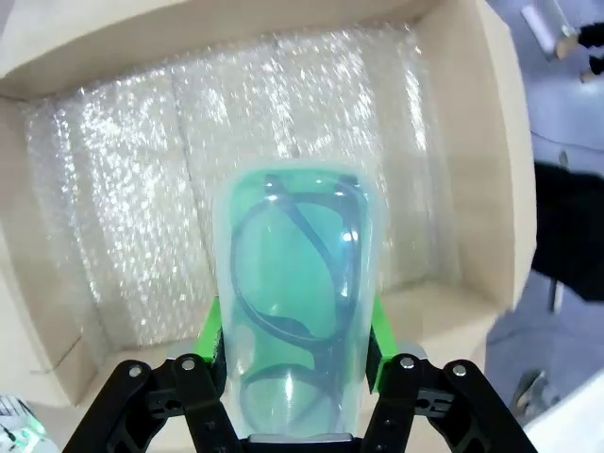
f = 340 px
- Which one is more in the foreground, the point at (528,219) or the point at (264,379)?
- the point at (264,379)
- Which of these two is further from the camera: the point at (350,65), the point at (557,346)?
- the point at (557,346)
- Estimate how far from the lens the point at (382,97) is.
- 281 millimeters
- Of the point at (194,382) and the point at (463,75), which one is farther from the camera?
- the point at (463,75)
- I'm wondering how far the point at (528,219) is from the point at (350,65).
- 211 millimeters
